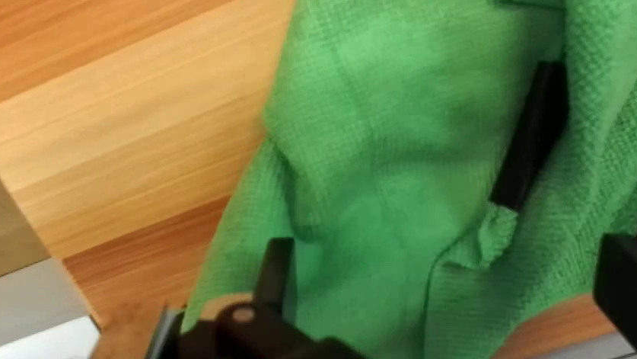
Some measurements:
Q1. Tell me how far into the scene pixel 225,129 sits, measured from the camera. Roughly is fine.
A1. The depth is 20 cm.

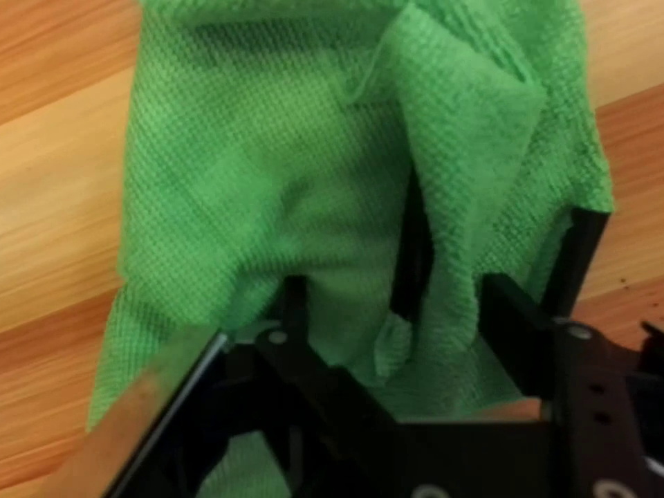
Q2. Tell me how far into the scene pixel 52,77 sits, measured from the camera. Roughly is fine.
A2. The depth is 14 cm.

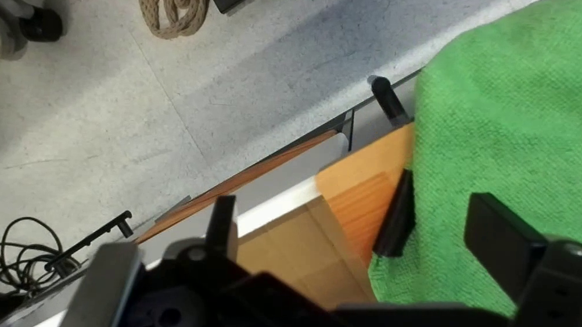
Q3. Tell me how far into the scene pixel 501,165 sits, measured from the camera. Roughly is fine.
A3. The depth is 21 cm.

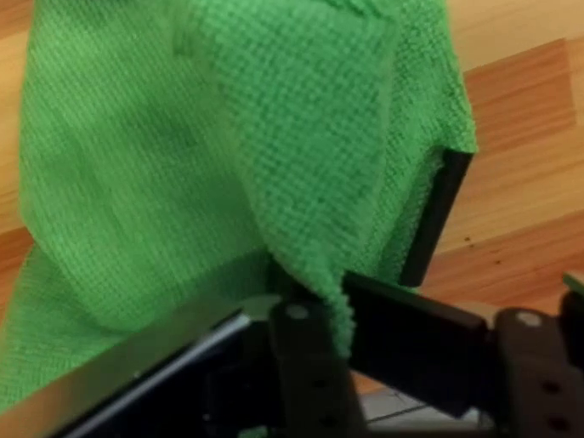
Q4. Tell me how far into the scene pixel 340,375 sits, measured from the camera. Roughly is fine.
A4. The depth is 10 cm.

